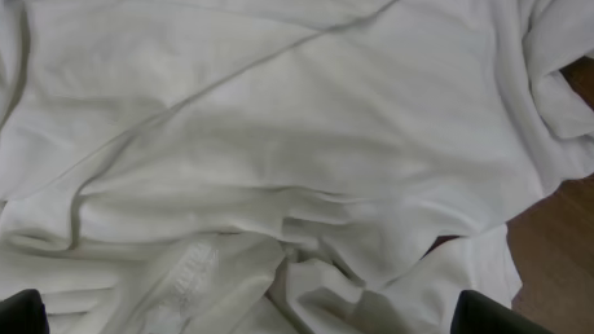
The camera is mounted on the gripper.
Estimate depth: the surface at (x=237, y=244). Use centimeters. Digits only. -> 17.1
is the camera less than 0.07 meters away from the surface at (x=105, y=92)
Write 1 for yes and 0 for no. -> 0
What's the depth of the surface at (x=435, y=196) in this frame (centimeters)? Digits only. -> 21.3
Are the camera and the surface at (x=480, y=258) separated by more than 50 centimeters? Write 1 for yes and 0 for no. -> 0
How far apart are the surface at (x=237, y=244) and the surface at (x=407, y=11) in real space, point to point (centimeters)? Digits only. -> 13.3
